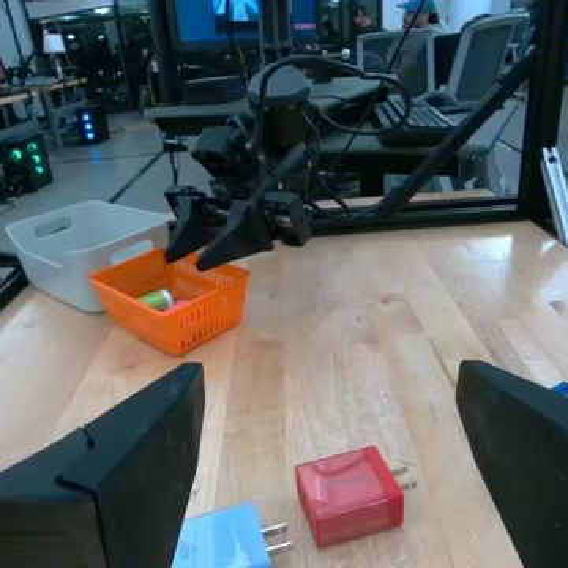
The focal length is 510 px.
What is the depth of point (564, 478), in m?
0.072
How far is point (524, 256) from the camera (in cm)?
63.8
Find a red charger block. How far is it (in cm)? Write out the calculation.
Location: (349, 488)
Edges: (303, 508), (396, 483)
Apparent size = sqrt((396 - 303)^2 + (508 - 483)^2) = 96 px
Actual size ≈ 5.7 cm
Distance = focal length * actual size / apparent size = 510 * 5.7 / 96 = 30.3 cm
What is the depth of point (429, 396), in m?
0.413
